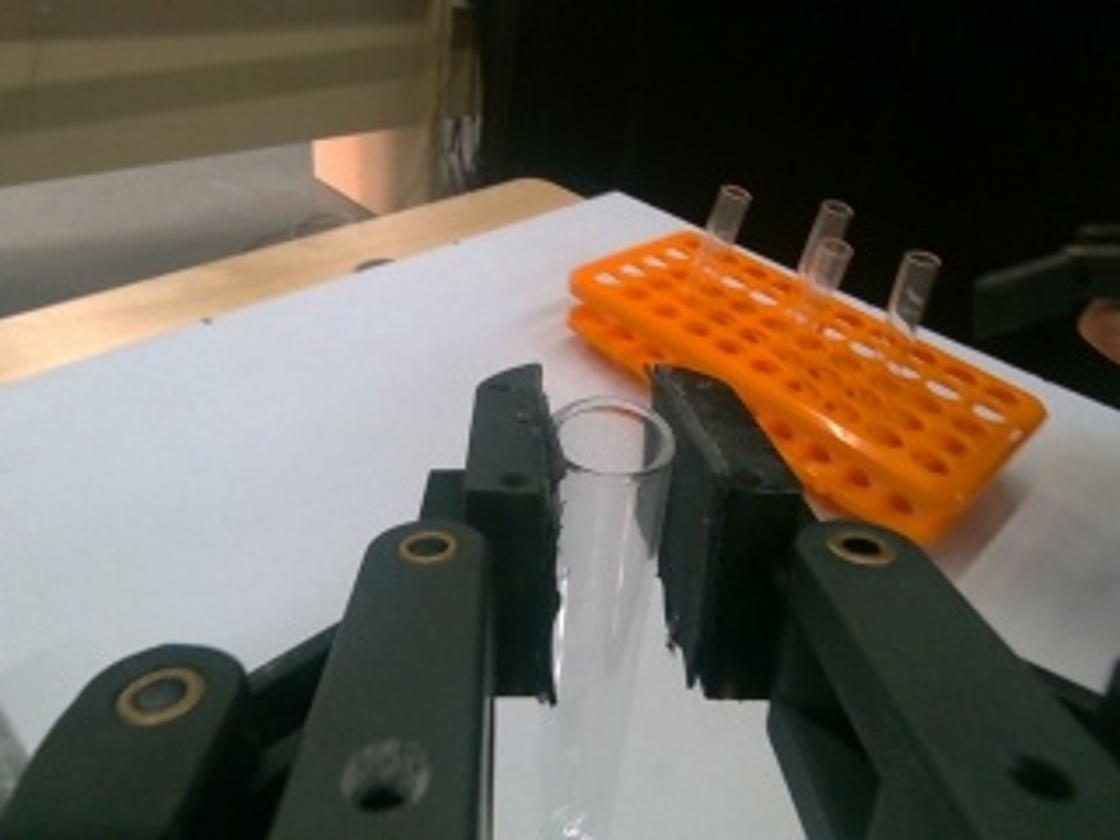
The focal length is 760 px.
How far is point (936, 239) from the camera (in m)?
1.06
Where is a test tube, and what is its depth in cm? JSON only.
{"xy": [834, 218], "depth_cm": 39.0}
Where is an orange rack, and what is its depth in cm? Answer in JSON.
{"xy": [894, 425], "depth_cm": 36.1}
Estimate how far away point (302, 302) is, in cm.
48.3
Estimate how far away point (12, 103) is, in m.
1.30
